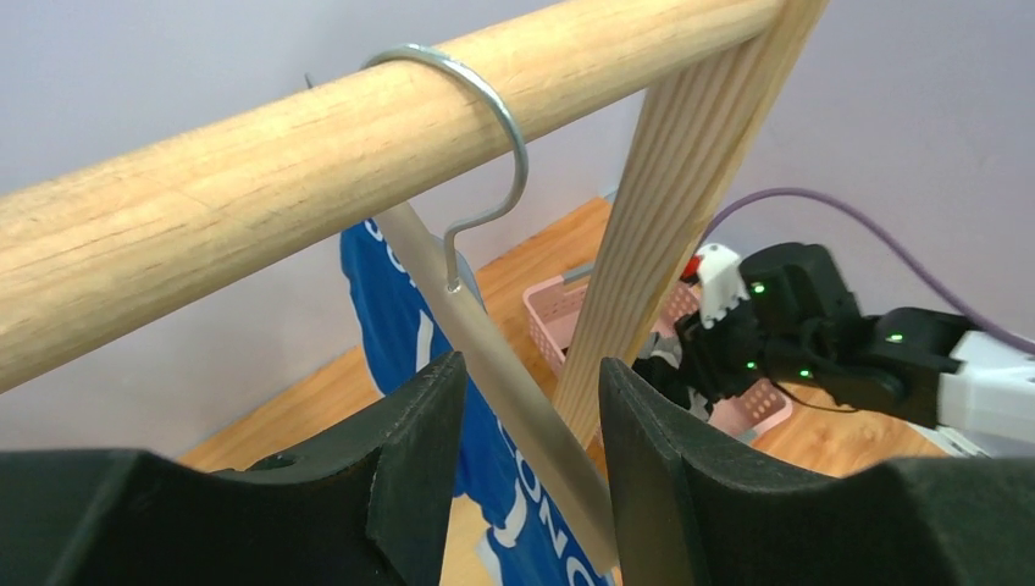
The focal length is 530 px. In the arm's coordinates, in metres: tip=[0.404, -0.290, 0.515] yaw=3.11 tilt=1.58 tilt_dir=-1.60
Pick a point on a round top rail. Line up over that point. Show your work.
Round top rail: pixel (244, 160)
Where the gripper would land: (523, 397)
Offset right in the image ~ -0.049 m
Offset up in the image ~ -0.006 m (as if seen from straight overhead; perspective puts the point's pixel above the landing spot)
Image right, in the arm's axes = (cos(yaw), sin(yaw)) = (cos(3.11), sin(3.11)) = (-1.000, 0.032)
Image up, in the arm's axes = (-sin(yaw), cos(yaw)) = (-0.032, -1.000)
Move = offset right * image right + offset up * image up = -0.049 * (-1.000, 0.032) + (-0.006) * (-0.032, -1.000) = (0.049, 0.004) m
New position = tip + move = (0.404, -0.290) + (0.049, 0.004) = (0.453, -0.286) m
Length of the move = sqrt(0.049**2 + 0.004**2) = 0.049 m
Already lined up (within 0.02 m)? 0.049 >= 0.02, so no
